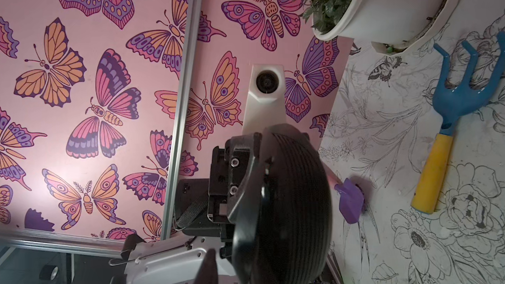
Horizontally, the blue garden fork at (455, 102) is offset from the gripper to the right.
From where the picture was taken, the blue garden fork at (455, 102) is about 309 mm away.
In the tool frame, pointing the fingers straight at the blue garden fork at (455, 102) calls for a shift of 286 mm right and 25 mm down.
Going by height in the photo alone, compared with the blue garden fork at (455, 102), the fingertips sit lower.
